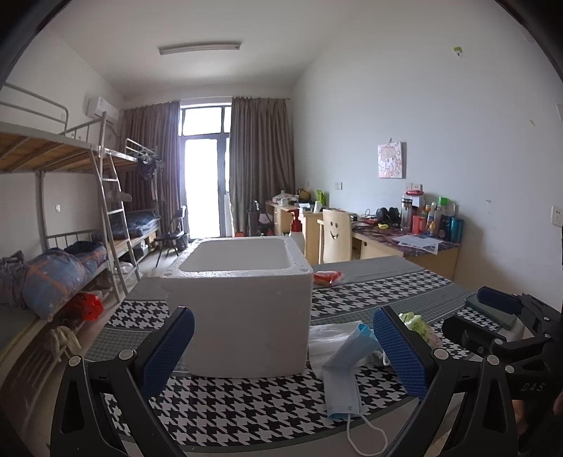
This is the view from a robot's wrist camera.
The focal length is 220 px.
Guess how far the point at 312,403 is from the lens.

Around 0.22 m.

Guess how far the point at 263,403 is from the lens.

Around 0.22 m.

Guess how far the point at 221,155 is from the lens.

Around 3.65 m.

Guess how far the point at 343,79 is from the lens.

Around 1.88 m.

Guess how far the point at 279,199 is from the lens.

Around 3.15 m.

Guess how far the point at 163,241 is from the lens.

Around 2.84 m.

